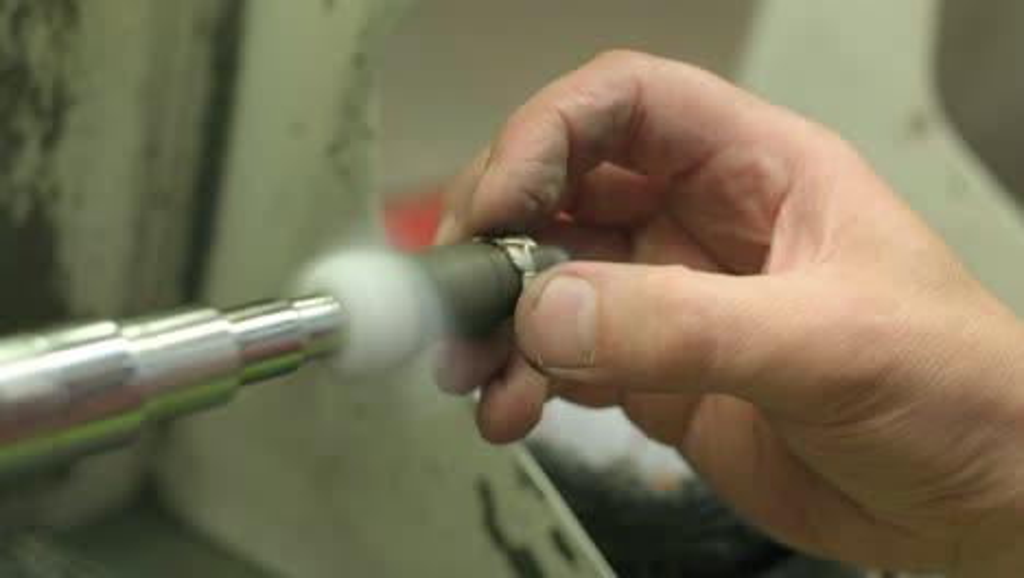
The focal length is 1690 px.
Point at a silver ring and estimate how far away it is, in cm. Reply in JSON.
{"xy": [515, 252], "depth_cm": 29.4}
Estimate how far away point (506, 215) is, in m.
0.309
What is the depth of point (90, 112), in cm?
34.6
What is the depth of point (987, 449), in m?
0.285
